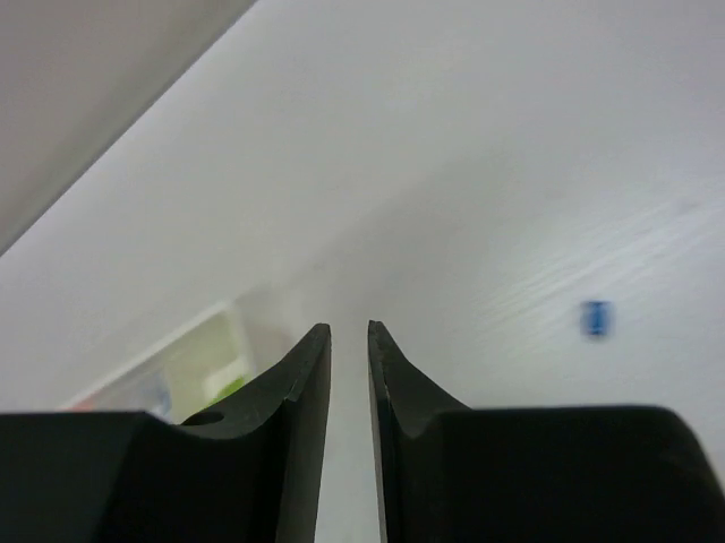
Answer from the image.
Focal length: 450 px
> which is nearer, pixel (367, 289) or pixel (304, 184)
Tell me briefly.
Pixel (367, 289) is closer to the camera.
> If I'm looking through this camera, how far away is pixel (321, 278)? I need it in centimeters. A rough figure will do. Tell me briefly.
Roughly 32 centimeters from the viewpoint.
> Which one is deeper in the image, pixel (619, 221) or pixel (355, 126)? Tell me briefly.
It would be pixel (355, 126).
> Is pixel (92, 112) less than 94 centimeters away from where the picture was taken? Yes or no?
Yes
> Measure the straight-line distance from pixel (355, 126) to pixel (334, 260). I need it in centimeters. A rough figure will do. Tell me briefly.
The distance is about 11 centimeters.
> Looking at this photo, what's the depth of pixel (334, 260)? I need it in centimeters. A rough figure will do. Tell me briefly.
32 centimeters, roughly.
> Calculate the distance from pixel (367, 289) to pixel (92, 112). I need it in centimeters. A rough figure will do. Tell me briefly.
It comes to 41 centimeters.
